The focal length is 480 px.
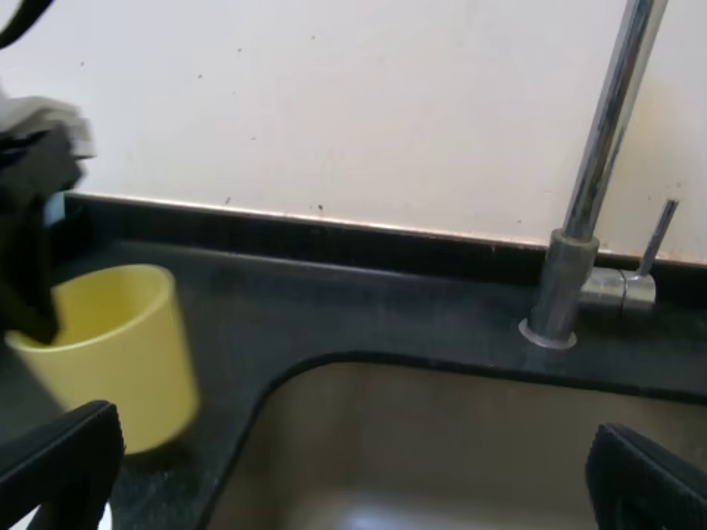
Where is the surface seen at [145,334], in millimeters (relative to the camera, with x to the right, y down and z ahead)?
(-99, 33, 229)

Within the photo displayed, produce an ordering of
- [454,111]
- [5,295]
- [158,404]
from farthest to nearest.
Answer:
[454,111] → [158,404] → [5,295]

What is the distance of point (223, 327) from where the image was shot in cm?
40.2

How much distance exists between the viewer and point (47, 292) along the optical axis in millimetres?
221

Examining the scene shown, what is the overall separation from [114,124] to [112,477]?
480 mm

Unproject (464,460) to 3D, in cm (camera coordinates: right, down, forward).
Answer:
(9.3, 16.3, 40.1)

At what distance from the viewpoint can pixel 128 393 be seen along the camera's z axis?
232 millimetres

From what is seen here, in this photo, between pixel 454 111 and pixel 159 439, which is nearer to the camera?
pixel 159 439

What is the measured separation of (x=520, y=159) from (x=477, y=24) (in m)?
0.13

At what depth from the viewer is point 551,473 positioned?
39.5 cm

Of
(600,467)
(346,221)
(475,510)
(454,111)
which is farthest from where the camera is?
(346,221)

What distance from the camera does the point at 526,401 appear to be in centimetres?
37.4

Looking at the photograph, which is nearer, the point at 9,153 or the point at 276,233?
the point at 9,153

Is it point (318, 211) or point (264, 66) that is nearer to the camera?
point (264, 66)

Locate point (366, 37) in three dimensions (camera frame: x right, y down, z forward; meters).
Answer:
(0.011, -0.202, 0.429)

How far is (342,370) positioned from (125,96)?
13.63 inches

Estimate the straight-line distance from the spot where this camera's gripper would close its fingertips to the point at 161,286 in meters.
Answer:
0.19

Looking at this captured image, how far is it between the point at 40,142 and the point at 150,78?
0.969 ft

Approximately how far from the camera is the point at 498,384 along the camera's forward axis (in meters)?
0.37

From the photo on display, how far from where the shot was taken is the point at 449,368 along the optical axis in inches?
14.85

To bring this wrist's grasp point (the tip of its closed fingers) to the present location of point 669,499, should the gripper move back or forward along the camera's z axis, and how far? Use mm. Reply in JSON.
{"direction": "back", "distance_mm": 24}

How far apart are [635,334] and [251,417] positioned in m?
0.34

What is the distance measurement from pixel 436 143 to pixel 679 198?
0.23 meters

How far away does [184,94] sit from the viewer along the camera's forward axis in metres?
0.47

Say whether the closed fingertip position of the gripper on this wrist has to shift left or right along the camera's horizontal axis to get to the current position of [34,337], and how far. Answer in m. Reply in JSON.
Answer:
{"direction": "left", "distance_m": 0.146}

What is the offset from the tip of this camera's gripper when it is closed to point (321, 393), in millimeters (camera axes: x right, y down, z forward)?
(-25, 64, 274)

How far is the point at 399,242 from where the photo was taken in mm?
487
